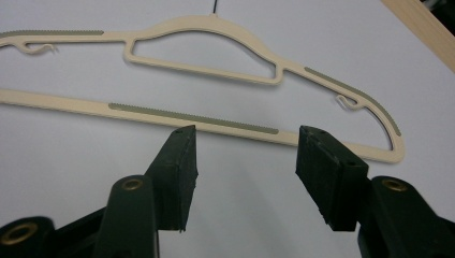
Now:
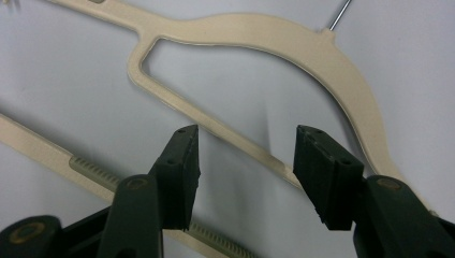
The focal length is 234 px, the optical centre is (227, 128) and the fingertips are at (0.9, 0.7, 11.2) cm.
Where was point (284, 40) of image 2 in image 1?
[194, 22]
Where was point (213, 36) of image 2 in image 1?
[160, 30]
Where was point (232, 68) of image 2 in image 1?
[176, 42]
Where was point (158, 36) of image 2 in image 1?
[135, 38]
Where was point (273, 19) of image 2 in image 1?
[185, 16]
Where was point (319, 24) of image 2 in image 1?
[207, 12]
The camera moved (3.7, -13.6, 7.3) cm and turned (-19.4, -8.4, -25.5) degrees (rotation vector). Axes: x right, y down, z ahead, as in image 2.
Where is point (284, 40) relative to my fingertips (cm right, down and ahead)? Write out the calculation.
In image 1: (194, 22)
Lens distortion: small
With the camera's turn undone = (194, 22) rotated by (19.4, 8.4, 25.5) degrees = (306, -92)
Parallax in y = -92 − 40 = -132 px
Pixels from centre = -92 − 128 = -220 px
Depth = (focal length × move down − pixels from centre × move ahead) ÷ parallax = (234 × (-13.6) − (-220) × 7.3) ÷ (-132) = (-3182.4 − (-1606)) ÷ (-132) = -1576.4 ÷ (-132) = 11.9 cm
Right of the camera = (x − centre x) × depth ÷ focal length = (284 − 227) × 11.9 ÷ 234 = 2.9 cm
Down from the camera = (y − centre y) × depth ÷ focal length = (40 − 128) × 11.9 ÷ 234 = -4.5 cm
Offset = (right, down, depth) − fingertips = (2.9, -4.5, 11.9) − (0.9, 0.7, 11.2) = (2.0, -5.2, 0.7) cm
Is that point where the fingertips would close? no
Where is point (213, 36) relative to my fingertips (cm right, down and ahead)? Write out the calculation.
In image 1: (160, 30)
Lens distortion: small
With the camera's turn undone = (160, 30) rotated by (19.4, 8.4, 25.5) degrees = (263, -96)
Parallax in y = -96 − 36 = -132 px
Pixels from centre = -96 − 128 = -224 px
Depth = (focal length × move down − pixels from centre × move ahead) ÷ parallax = (234 × (-13.6) − (-224) × 7.3) ÷ (-132) = (-3182.4 − (-1635.2)) ÷ (-132) = -1547.2 ÷ (-132) = 11.7 cm
Right of the camera = (x − centre x) × depth ÷ focal length = (213 − 227) × 11.7 ÷ 234 = -0.7 cm
Down from the camera = (y − centre y) × depth ÷ focal length = (36 − 128) × 11.7 ÷ 234 = -4.6 cm
Offset = (right, down, depth) − fingertips = (-0.7, -4.6, 11.7) − (0.9, 0.7, 11.2) = (-1.6, -5.3, 0.5) cm
Is that point where the fingertips would close? no
